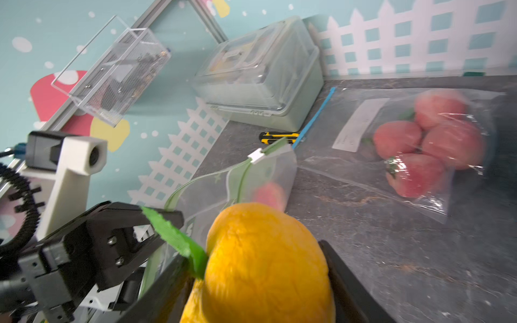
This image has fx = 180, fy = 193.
(1) What side-to-side motion aligns the claw with the yellow fruit at <266, 281> in cm? Answer in JSON. Positive means right.
Solution: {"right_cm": 0.4}
(2) what depth is the yellow fruit at <266, 281> at
Report lengths in cm. Answer in JSON.
Solution: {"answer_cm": 6.5}
